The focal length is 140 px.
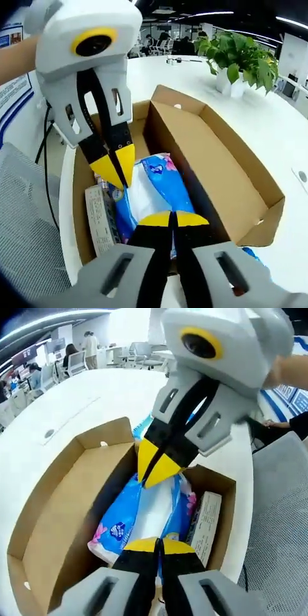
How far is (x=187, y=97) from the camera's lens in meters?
0.300

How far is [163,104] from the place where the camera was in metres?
0.285

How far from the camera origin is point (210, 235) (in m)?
0.064

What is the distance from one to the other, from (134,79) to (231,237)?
753mm

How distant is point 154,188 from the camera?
0.144 m

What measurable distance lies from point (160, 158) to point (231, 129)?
0.189 metres

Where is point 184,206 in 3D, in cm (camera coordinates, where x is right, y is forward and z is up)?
(3.2, 13.7, -5.7)

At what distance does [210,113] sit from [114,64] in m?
0.278

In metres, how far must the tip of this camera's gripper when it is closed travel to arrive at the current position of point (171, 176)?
0.042

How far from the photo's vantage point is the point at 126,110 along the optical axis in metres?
0.122

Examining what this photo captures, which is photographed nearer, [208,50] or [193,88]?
[208,50]

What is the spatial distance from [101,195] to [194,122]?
23.5 centimetres

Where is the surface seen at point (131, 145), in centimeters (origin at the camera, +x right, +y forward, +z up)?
(-2.2, 13.1, 0.8)

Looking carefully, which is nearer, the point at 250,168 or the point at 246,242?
the point at 246,242

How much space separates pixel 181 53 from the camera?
7.236 ft

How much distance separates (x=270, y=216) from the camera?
120mm

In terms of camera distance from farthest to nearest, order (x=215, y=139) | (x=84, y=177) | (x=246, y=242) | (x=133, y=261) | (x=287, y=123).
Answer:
1. (x=287, y=123)
2. (x=215, y=139)
3. (x=84, y=177)
4. (x=246, y=242)
5. (x=133, y=261)

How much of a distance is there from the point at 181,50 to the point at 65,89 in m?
3.043

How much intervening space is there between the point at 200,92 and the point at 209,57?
15.9cm

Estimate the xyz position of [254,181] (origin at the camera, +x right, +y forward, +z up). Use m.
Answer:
(0.187, 0.200, -0.055)

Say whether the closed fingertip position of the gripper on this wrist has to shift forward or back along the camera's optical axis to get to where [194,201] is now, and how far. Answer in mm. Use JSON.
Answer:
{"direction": "forward", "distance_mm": 29}

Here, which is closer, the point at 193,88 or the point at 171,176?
the point at 171,176

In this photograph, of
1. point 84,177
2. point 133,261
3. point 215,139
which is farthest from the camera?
point 215,139

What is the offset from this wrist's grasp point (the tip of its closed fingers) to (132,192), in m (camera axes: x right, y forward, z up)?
(-0.053, 0.016, 0.011)

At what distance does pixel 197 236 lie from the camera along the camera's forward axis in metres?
0.065

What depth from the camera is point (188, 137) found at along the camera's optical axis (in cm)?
21.7

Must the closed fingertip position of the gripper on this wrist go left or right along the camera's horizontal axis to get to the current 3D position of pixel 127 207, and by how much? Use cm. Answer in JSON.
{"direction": "left", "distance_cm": 5.8}
